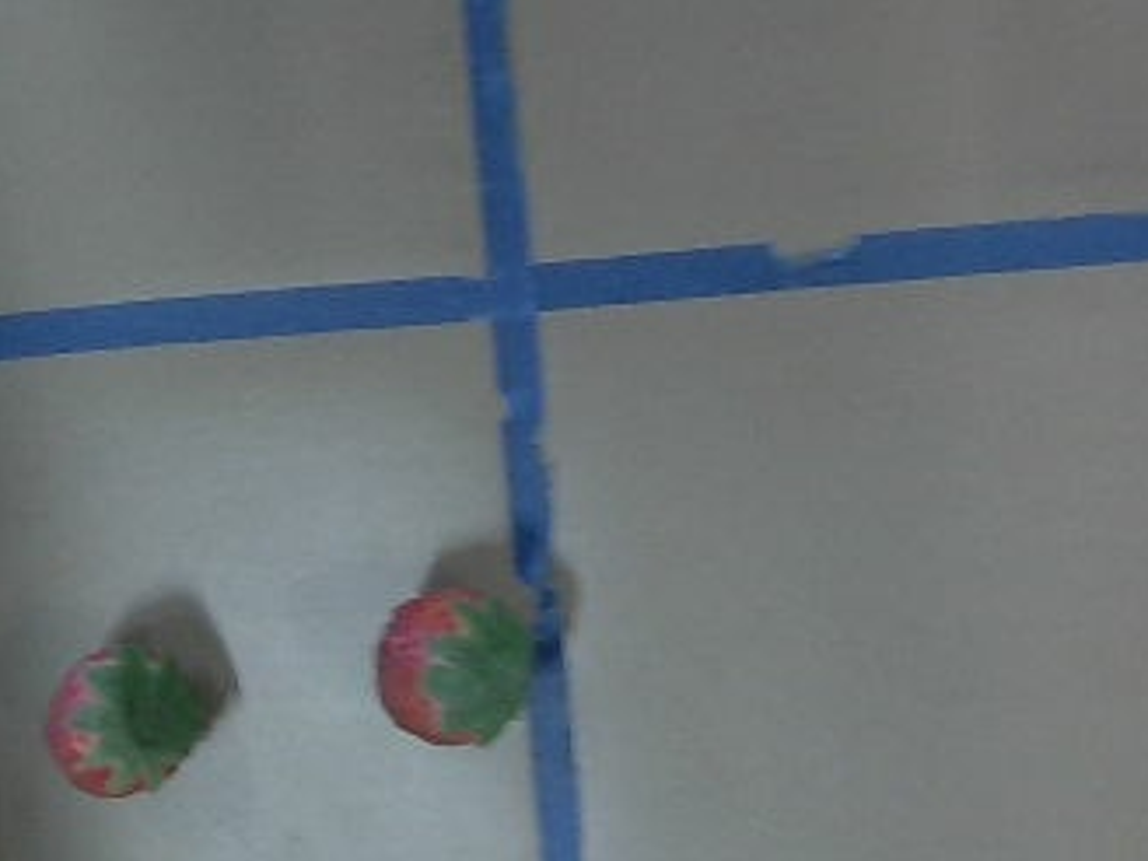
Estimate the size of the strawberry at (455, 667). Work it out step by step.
True span ≈ 3.0 cm
Edge pixels: (455, 589), (455, 743)
Span in the image = 743 − 589 = 154 px
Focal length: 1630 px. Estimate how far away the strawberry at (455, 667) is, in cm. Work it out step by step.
Depth = focal length × true span ÷ span in the image = 1630 × 3.0 ÷ 154 = 31.8 cm
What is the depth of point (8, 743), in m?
0.368
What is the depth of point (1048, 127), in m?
0.311
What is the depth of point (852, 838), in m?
0.338
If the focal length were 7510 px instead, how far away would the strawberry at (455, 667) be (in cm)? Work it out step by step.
Depth = focal length × true span ÷ span in the image = 7510 × 3.0 ÷ 154 = 146.3 cm
